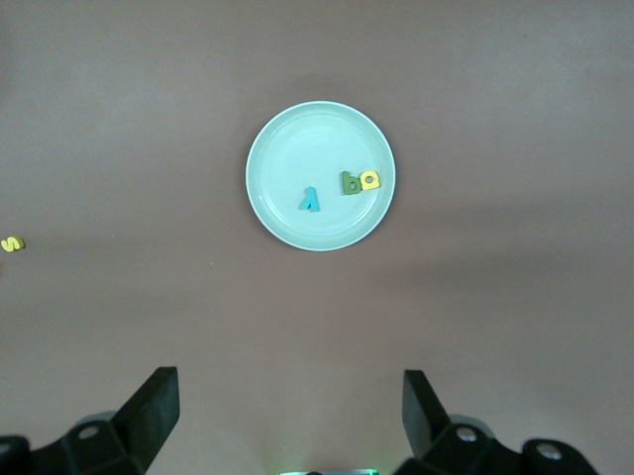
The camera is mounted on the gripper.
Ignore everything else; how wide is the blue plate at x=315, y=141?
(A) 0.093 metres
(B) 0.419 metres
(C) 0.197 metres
C
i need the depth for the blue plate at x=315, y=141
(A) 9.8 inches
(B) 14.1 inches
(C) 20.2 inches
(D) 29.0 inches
C
